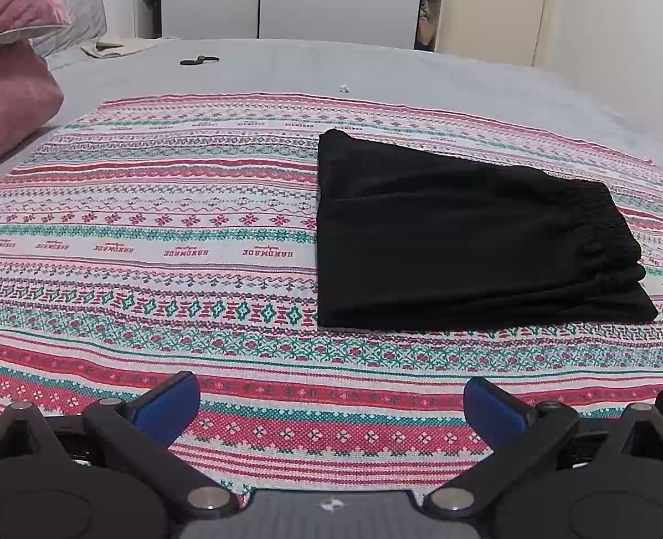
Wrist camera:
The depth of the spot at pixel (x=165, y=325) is 0.249 metres.
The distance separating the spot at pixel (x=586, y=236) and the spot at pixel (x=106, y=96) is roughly 0.830 metres.
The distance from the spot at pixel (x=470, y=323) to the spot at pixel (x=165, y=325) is 0.203 metres.
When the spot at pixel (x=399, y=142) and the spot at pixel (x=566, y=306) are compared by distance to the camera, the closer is the spot at pixel (x=566, y=306).
